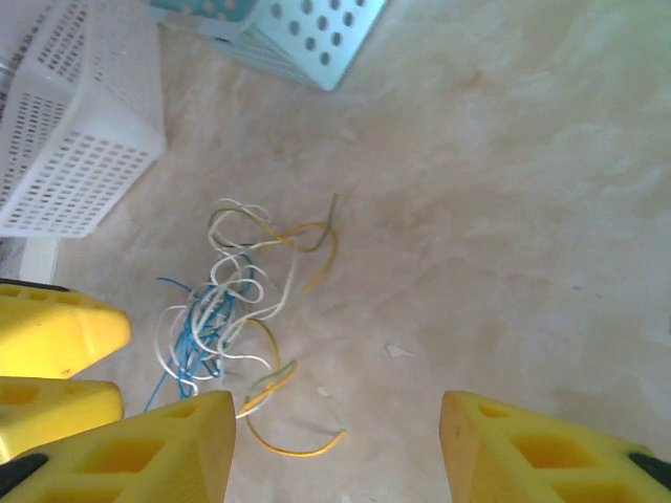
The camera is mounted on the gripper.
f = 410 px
Quick one: depth of point 577,435, in centimetres?
Answer: About 7.0 cm
From where the camera stands, is point 526,83 or point 146,265 closer?
Answer: Point 526,83
which of point 594,302 and point 150,178 does the camera see from farther away
Answer: Point 150,178
For point 8,302 and point 182,159, which is farther from the camera?
Answer: Point 182,159
